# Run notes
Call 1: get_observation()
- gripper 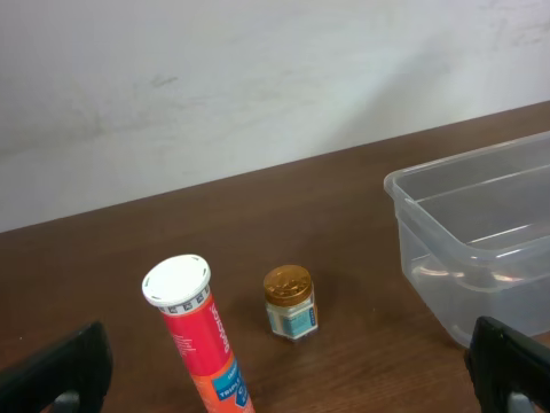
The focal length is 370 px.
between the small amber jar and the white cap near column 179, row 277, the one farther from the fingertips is the small amber jar.
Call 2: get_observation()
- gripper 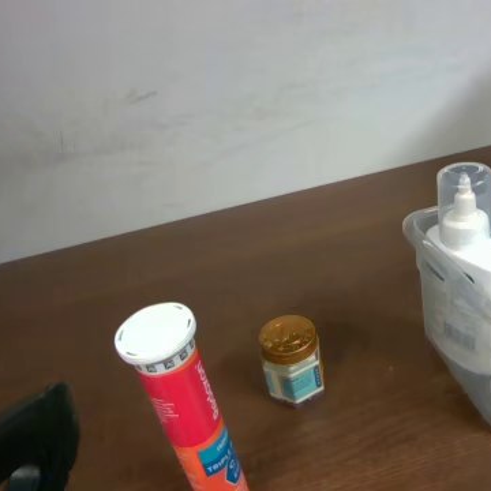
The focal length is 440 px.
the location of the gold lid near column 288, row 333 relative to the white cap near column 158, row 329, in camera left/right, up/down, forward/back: 5.2 cm to the right, 2.4 cm down and 11.5 cm forward
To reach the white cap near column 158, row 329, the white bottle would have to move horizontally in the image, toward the left.
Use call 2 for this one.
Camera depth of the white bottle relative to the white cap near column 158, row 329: farther.
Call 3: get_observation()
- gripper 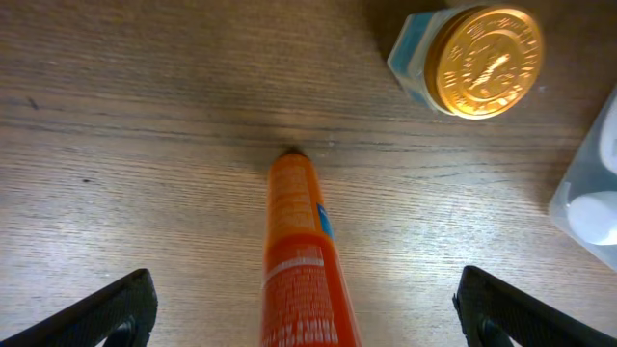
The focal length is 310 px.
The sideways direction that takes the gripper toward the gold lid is right.
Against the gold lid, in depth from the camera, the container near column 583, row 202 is farther.
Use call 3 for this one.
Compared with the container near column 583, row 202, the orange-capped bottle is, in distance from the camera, closer.
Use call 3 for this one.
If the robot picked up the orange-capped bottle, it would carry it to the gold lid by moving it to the right in the frame.
